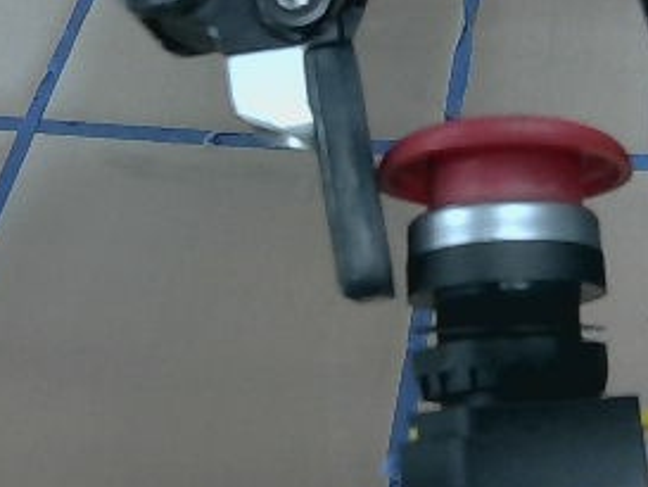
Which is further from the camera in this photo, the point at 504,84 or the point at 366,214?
the point at 504,84

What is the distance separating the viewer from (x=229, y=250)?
56.6 centimetres

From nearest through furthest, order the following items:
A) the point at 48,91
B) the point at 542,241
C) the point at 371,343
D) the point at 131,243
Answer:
the point at 542,241
the point at 371,343
the point at 131,243
the point at 48,91

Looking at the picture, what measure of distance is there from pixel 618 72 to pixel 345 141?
471 mm

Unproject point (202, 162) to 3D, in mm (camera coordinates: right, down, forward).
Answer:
(-65, -44, 600)

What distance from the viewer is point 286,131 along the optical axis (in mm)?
159

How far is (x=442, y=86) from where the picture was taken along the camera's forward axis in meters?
0.605

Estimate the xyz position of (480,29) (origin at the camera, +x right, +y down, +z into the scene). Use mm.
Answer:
(90, -123, 623)

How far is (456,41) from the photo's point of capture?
622 millimetres

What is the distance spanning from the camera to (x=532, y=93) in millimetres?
592

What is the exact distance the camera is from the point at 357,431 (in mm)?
502

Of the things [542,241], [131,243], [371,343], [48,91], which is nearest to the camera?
[542,241]

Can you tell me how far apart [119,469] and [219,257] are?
4.50 inches

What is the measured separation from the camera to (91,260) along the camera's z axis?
57.7cm

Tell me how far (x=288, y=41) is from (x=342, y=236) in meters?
0.030

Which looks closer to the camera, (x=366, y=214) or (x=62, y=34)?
(x=366, y=214)

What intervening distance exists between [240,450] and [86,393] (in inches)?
3.23

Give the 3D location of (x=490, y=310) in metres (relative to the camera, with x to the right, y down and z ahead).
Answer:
(0.023, 0.009, 0.149)

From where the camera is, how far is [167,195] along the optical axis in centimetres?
59.1

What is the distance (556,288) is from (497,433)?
2.1cm

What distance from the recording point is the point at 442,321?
0.152 metres

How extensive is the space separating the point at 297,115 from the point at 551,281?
0.143 ft
